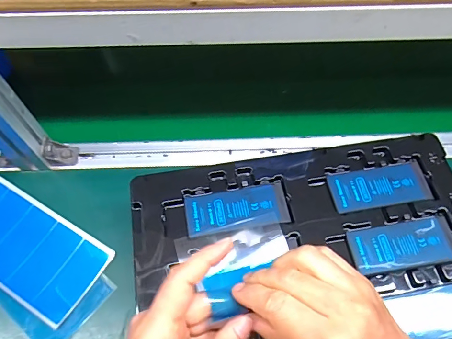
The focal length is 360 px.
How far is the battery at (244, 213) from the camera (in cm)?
35.6
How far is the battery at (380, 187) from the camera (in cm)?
37.0
